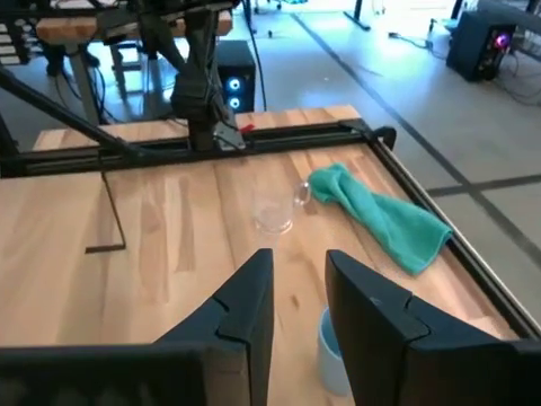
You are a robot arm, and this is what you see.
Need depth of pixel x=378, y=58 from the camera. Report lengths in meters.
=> 3.54
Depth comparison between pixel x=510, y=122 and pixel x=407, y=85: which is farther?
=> pixel x=407, y=85
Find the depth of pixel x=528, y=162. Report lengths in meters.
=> 2.26
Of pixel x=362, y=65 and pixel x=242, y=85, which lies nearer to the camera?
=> pixel x=242, y=85
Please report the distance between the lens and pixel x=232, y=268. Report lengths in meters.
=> 0.56
